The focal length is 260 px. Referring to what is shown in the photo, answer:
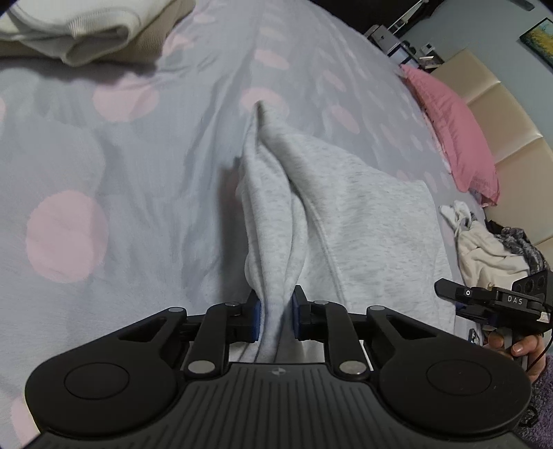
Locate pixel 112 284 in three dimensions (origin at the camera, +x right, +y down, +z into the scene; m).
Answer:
(-0.115, 0.038, 0.149)

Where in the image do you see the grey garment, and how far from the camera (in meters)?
(363, 214), 0.175 meters

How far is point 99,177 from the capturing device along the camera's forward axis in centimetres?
16.6

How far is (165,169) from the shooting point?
0.202 m

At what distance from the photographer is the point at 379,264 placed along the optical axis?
165 millimetres

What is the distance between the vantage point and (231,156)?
0.245 meters

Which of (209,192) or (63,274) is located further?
(209,192)

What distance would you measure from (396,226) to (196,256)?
0.156m

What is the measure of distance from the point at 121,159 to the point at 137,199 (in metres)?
0.041

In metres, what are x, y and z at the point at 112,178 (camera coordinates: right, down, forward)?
(-0.132, -0.041, 0.172)

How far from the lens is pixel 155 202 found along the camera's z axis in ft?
0.611

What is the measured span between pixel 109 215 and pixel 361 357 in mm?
185

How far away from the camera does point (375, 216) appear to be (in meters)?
0.179

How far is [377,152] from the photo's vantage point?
45.4 centimetres

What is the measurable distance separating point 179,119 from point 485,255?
0.700 metres

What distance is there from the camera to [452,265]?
479 mm

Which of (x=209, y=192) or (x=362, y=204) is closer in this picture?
(x=362, y=204)

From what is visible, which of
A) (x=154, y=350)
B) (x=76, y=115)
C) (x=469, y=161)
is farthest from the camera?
(x=469, y=161)
